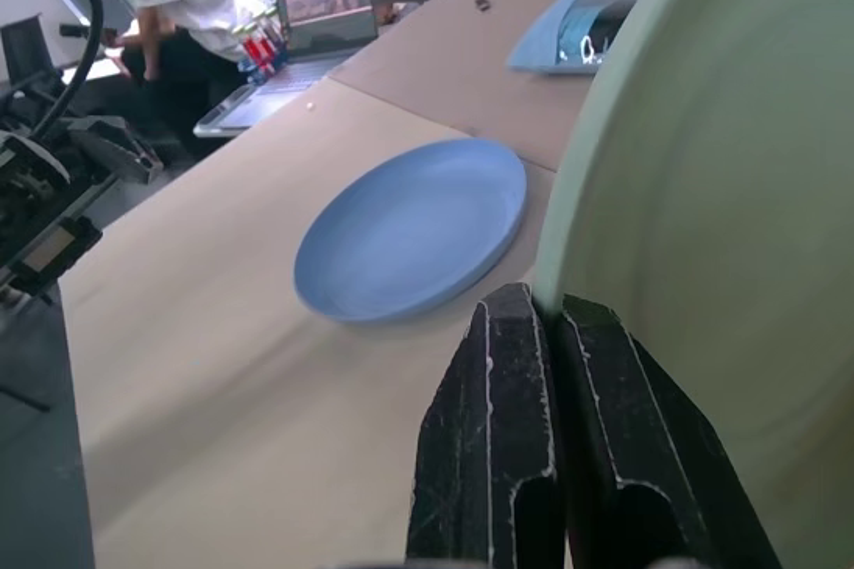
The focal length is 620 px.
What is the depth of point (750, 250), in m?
0.12
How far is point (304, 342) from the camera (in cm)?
42.9
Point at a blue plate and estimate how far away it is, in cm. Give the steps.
Location: (413, 226)
Edges: (300, 300), (522, 167)
Apparent span = √((522 - 300)² + (300 - 167)²) = 259 px
Real span ≈ 18.3 cm
Distance from the camera = focal length · real span / apparent span = 620 · 18.3 / 259 = 43.8 cm
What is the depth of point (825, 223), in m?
0.14
